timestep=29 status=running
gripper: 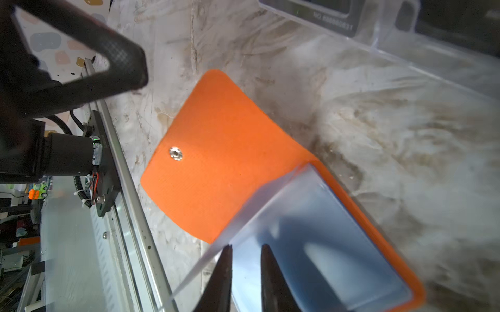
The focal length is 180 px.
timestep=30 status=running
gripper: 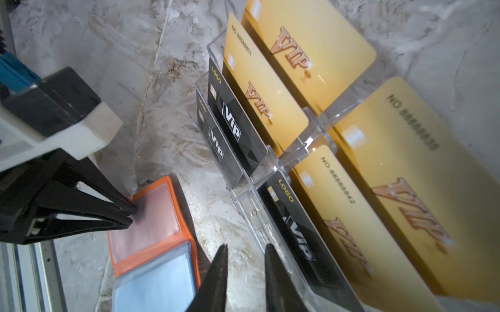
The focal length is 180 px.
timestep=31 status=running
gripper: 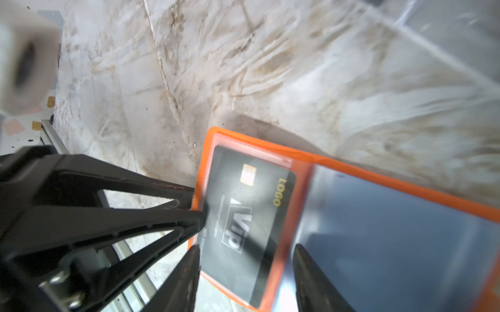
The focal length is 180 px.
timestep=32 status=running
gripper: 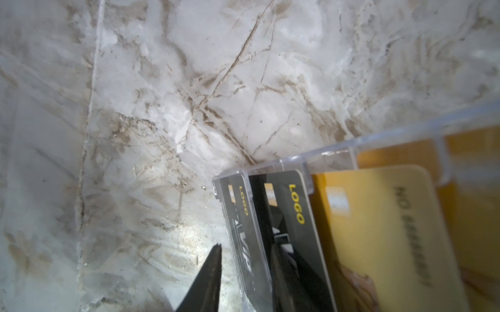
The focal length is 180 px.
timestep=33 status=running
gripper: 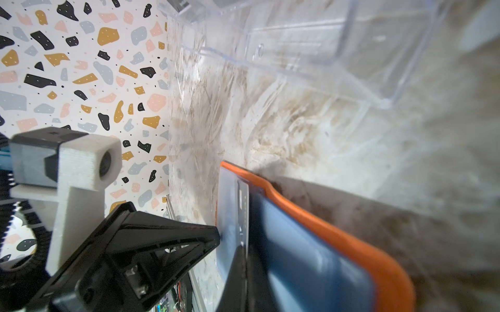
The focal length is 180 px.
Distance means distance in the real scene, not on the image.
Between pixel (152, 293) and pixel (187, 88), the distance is 263 mm.
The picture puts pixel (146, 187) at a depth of 621 mm.
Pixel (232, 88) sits 148 mm from the camera.
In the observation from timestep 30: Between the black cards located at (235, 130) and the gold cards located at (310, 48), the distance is 77 mm.
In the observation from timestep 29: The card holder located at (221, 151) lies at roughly 100 mm from the camera.
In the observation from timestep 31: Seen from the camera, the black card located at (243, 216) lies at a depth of 107 mm.
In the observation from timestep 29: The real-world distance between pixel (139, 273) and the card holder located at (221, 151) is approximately 208 mm.
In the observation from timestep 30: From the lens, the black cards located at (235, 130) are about 146 mm away.
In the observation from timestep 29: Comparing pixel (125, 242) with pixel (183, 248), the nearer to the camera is pixel (183, 248).
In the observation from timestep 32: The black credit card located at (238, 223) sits 114 mm from the camera.
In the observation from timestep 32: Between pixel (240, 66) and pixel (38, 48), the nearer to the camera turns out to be pixel (240, 66).
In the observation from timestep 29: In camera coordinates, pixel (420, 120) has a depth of 82 mm.
